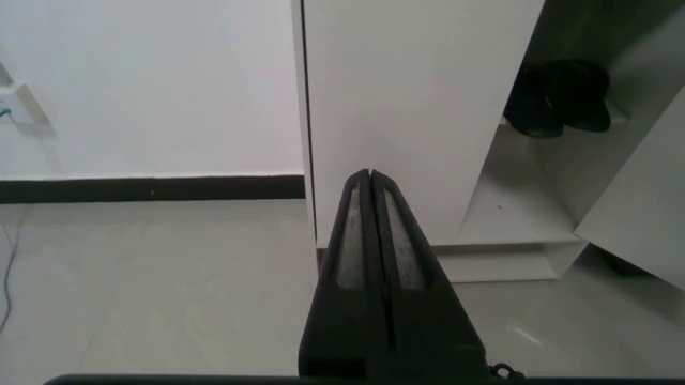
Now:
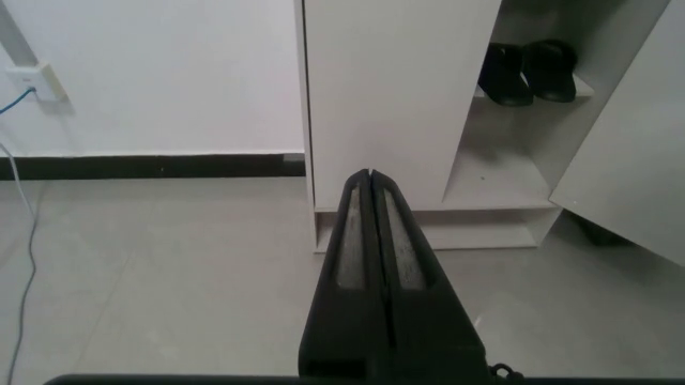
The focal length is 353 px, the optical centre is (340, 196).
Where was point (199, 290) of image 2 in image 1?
[191, 331]
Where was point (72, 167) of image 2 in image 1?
[55, 190]
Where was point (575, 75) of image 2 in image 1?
[607, 101]
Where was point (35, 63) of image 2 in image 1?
[10, 83]
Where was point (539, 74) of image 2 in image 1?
[568, 98]
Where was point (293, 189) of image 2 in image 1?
[295, 213]
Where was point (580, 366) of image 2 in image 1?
out of view
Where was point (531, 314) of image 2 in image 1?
[555, 359]
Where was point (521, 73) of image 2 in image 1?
[546, 97]
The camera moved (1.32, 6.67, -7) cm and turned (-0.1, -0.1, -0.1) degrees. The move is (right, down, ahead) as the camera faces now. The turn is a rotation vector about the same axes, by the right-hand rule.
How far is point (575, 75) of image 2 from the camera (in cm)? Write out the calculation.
Same point in image 1: (607, 101)
Lens distortion: small
With the camera's turn undone = (607, 101) rotated by (0.1, 0.1, 0.1) degrees = (608, 101)
Parallax in x = 608 - 575 = 33 px
Pixels from centre = 608 - 340 = 268 px
Depth = (focal length * move right - pixels from centre * move ahead) / parallax = (353 * 1.32 - 268 * (-7)) / 33 = (465.96 - (-1876)) / 33 = 2341.96 / 33 = 71.0 cm
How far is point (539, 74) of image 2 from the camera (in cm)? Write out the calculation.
Same point in image 1: (568, 98)
Lens distortion: small
With the camera's turn undone = (568, 98) rotated by (0.1, 0.1, 0.1) degrees = (569, 98)
Parallax in x = 569 - 539 = 30 px
Pixels from centre = 569 - 340 = 229 px
Depth = (focal length * move right - pixels from centre * move ahead) / parallax = (353 * 1.32 - 229 * (-7)) / 30 = (465.96 - (-1603)) / 30 = 2068.96 / 30 = 69.0 cm
